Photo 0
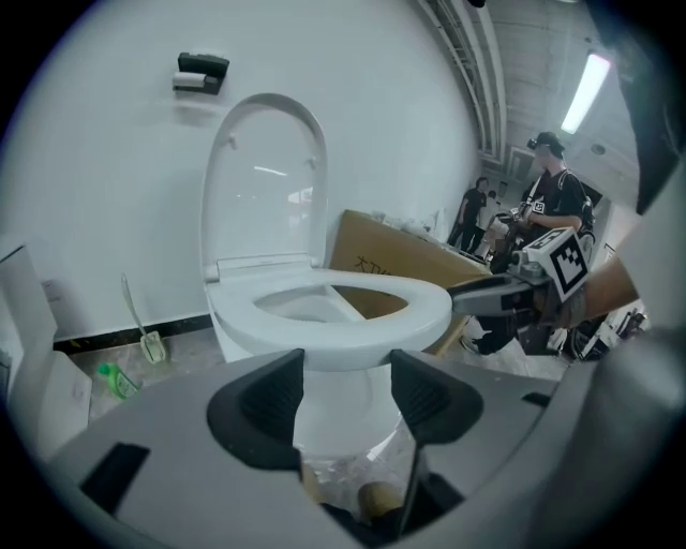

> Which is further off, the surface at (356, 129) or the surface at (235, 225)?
the surface at (356, 129)
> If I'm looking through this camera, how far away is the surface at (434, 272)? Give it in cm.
59.7 centimeters
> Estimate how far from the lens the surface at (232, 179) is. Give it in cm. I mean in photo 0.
33.8 centimeters
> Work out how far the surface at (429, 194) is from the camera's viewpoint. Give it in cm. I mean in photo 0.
157.1 centimeters
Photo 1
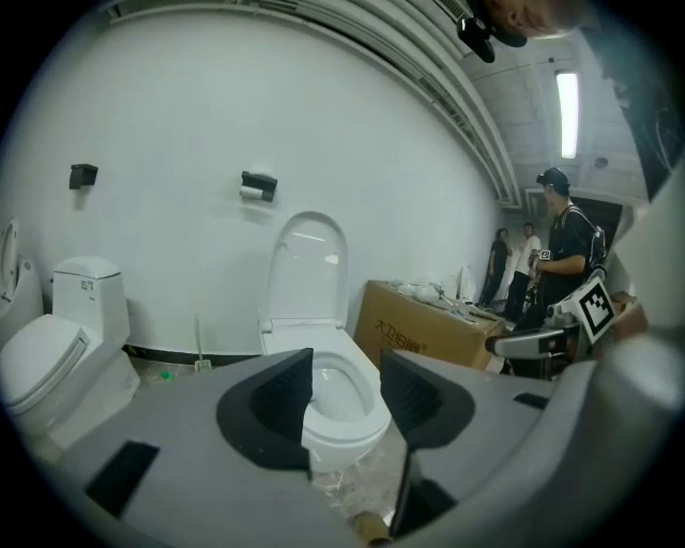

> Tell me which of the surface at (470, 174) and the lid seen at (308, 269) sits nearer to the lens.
the lid seen at (308, 269)
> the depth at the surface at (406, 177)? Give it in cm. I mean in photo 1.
115.0 centimeters
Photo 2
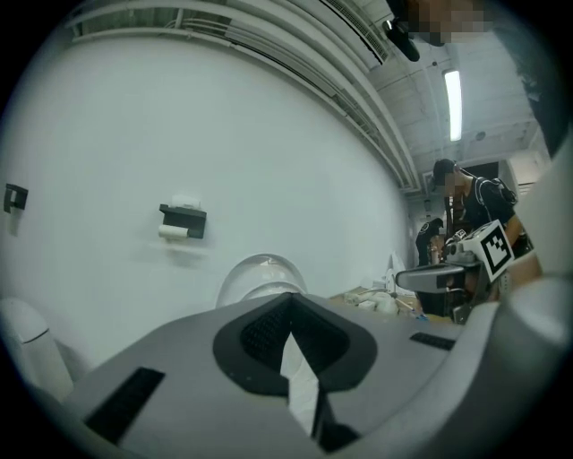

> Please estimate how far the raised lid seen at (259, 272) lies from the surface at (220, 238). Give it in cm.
24.4 centimeters
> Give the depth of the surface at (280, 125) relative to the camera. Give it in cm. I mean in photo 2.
78.2 centimeters
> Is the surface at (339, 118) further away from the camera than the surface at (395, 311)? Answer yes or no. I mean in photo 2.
yes
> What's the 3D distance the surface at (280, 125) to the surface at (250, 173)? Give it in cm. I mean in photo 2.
45.7 centimeters
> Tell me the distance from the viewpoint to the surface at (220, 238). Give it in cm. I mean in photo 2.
54.6 centimeters
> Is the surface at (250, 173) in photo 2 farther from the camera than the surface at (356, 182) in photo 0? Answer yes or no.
no
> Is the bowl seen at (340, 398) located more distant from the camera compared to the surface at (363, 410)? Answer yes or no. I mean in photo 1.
yes
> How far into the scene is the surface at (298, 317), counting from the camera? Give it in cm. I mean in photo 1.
69.5 centimeters
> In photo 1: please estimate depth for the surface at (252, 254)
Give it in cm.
77.4 centimeters
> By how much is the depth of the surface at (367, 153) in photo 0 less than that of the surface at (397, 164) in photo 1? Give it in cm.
26.0 centimeters
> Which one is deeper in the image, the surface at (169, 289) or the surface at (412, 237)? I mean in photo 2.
the surface at (412, 237)
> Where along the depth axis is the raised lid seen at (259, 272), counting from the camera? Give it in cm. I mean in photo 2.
43.9 centimeters
